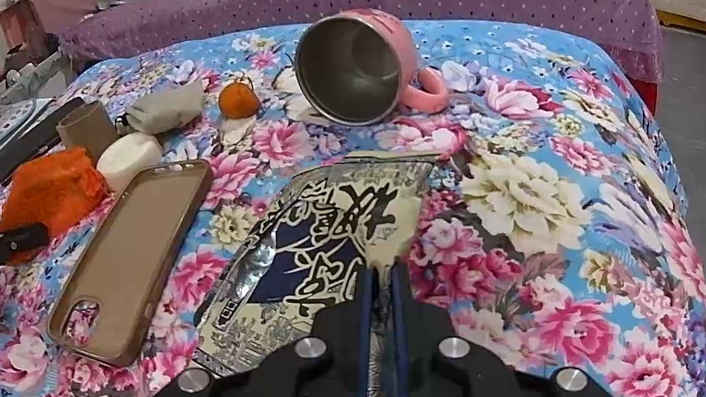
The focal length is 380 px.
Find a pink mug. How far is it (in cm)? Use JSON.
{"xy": [359, 57], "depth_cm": 27.3}
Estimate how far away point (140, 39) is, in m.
1.058
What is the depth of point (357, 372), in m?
0.071
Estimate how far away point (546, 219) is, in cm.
17.2
